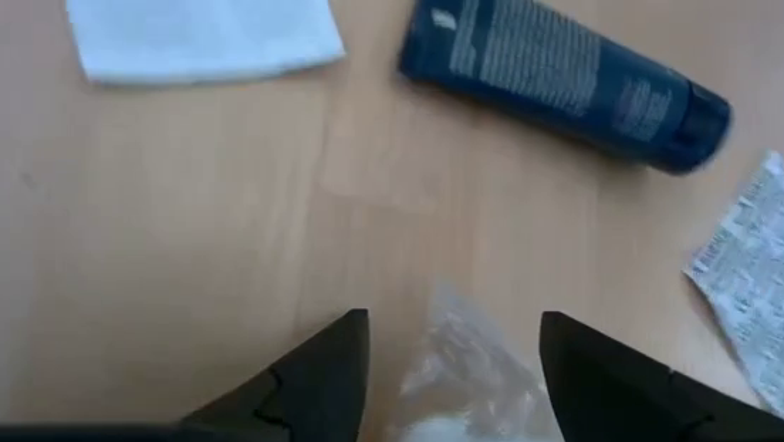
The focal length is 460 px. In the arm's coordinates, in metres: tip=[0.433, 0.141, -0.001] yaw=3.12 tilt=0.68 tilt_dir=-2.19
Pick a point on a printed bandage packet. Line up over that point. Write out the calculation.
Printed bandage packet: pixel (774, 275)
Going straight down, the gripper lands at: (438, 333)
Error right in the picture ≈ 0.158 m
Error up in the picture ≈ 0.025 m
Picture right, in the arm's axes = (cos(yaw), sin(yaw)) = (cos(3.12), sin(3.12)) = (-1.000, 0.022)
Picture up, in the arm's axes = (-sin(yaw), cos(yaw)) = (-0.022, -1.000)
Move = error right * picture right + error up * picture up = 0.158 * (-1.000, 0.022) + 0.025 * (-0.022, -1.000) = (-0.159, -0.022) m
Target = tip + move = (0.433, 0.141) + (-0.159, -0.022) = (0.274, 0.119) m
Length of the move = sqrt((-0.159)^2 + (-0.022)^2) = 0.161 m
Lined up to begin with (within 0.02 m)? 0.161 >= 0.02, so no
